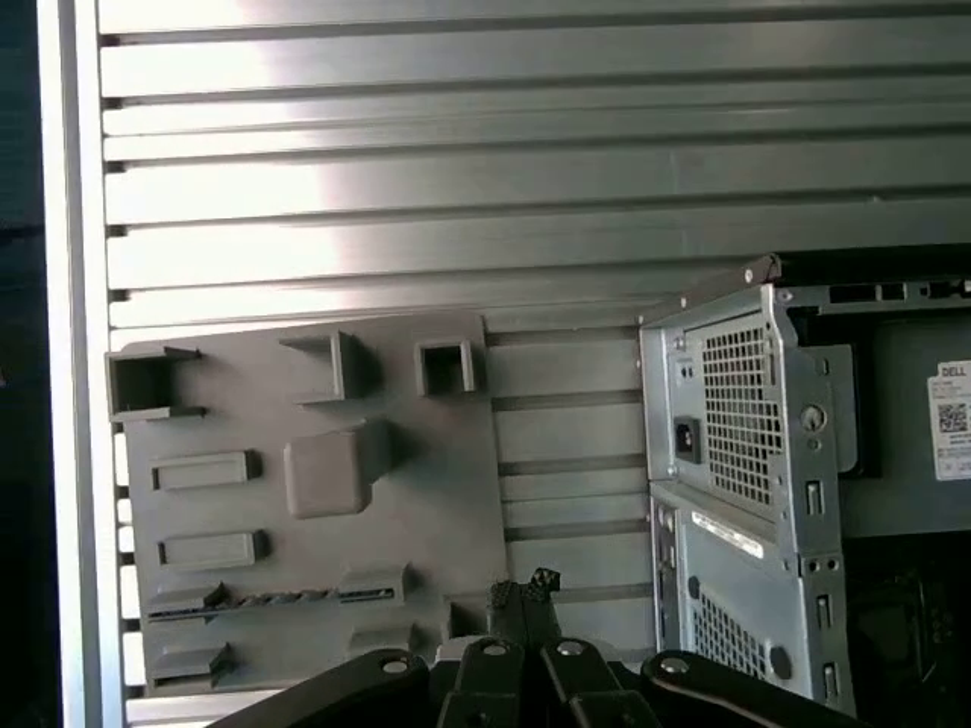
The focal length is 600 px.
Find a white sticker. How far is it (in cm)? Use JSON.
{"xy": [949, 390], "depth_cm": 21.4}
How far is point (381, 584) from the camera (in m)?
0.331
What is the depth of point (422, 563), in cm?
35.6
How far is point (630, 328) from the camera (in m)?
0.369
